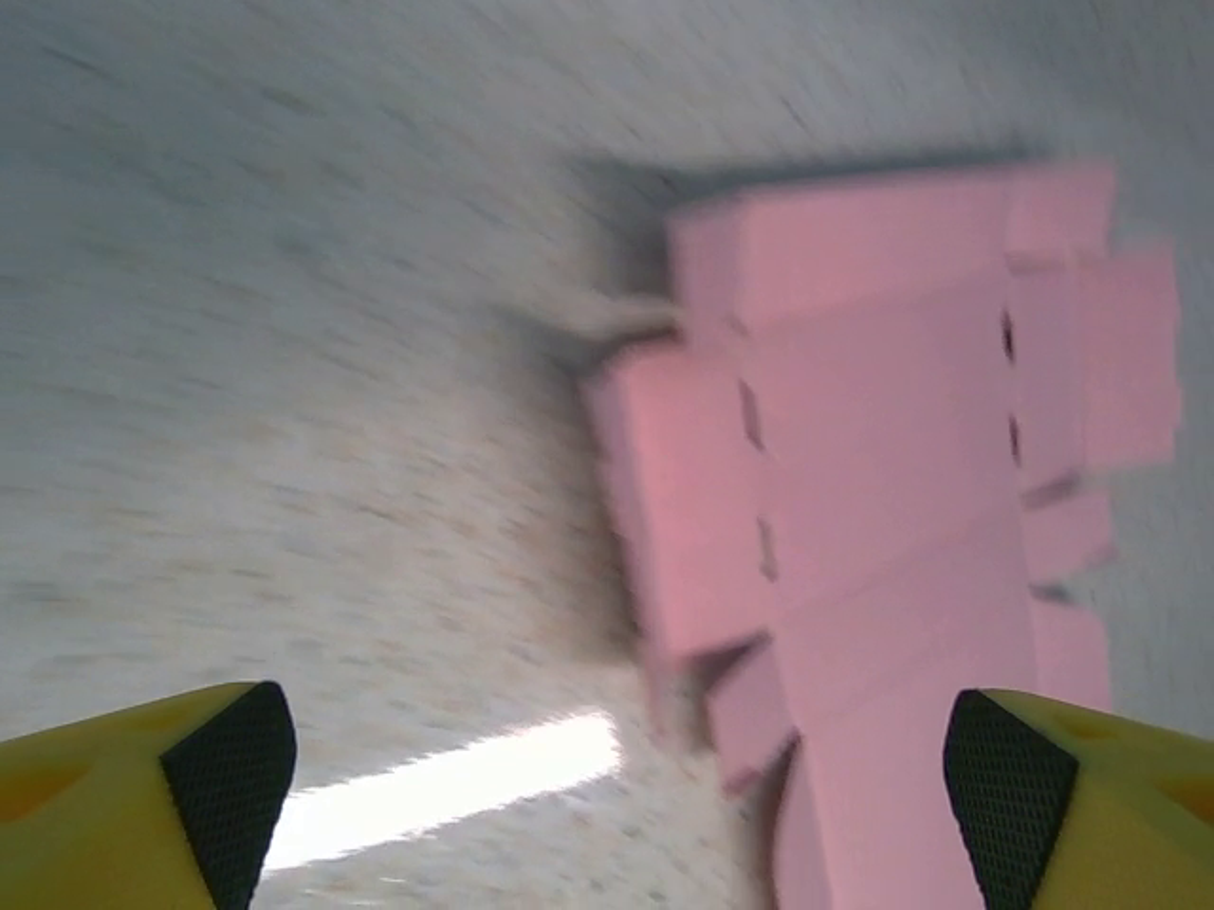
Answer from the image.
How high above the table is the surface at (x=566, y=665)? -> roughly 0.0 inches
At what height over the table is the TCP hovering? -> roughly 4.2 inches
